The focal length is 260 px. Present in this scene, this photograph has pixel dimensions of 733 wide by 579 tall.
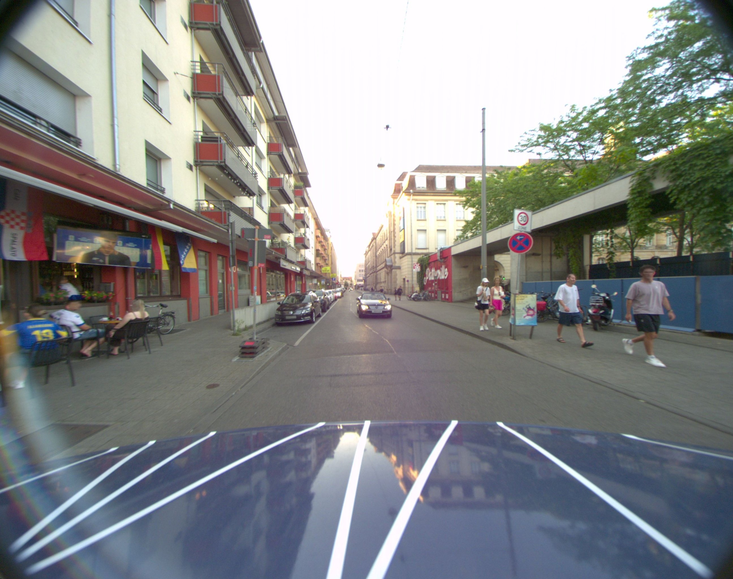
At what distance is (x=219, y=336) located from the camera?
8.64m

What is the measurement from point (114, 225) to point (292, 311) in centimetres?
621

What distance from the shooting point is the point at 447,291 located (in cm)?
2422

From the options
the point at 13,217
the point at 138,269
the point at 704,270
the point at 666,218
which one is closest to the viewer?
the point at 13,217

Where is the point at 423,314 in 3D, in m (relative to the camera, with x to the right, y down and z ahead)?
(3.27, 1.32, 15.27)

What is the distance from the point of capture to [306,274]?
37833 millimetres

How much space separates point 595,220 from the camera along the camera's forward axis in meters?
10.9

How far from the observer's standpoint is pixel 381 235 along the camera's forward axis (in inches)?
2770

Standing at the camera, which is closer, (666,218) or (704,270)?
(704,270)

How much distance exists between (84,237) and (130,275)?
5.20 feet

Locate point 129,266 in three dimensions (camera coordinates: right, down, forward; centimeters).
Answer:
(-638, -69, 688)

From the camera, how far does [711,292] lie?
21.4 ft

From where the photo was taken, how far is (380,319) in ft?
44.9

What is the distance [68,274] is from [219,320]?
5.64 m

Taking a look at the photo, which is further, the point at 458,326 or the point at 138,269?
the point at 458,326

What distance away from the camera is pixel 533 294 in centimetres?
1284

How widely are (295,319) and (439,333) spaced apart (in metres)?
6.02

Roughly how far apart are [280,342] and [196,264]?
18.3 feet

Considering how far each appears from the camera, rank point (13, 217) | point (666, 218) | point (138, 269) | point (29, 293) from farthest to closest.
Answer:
point (666, 218) → point (138, 269) → point (29, 293) → point (13, 217)

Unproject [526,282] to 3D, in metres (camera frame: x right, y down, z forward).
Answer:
(8.42, -0.52, 13.70)

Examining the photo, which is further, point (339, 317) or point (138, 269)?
point (339, 317)

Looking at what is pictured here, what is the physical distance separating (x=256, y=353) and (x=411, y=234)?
40160mm

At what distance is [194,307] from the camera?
35.1 ft
